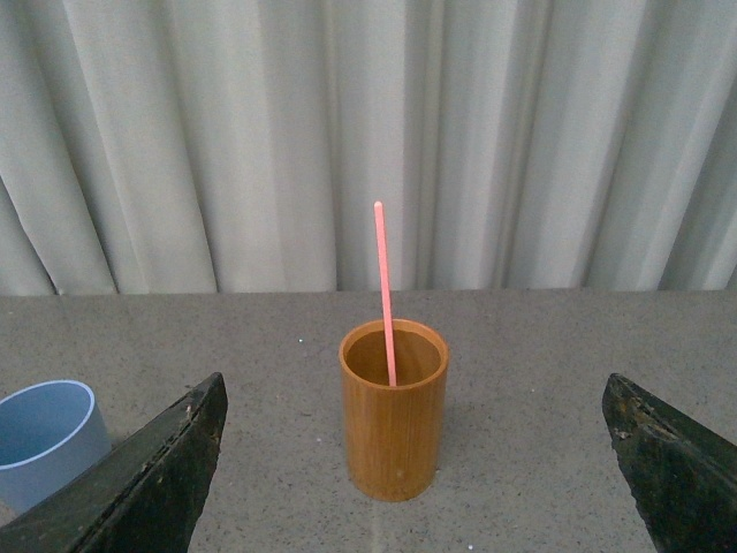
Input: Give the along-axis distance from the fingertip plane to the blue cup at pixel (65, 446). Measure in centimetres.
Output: I'd say 12.9 cm.
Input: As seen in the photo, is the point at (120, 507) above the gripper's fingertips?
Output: No.
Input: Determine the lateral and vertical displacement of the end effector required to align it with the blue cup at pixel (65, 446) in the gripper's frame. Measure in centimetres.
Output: Go 20.9 cm to the left and 17.4 cm down.
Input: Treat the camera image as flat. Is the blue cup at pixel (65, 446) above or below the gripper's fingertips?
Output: In the camera image, the blue cup at pixel (65, 446) is below the gripper's fingertips.
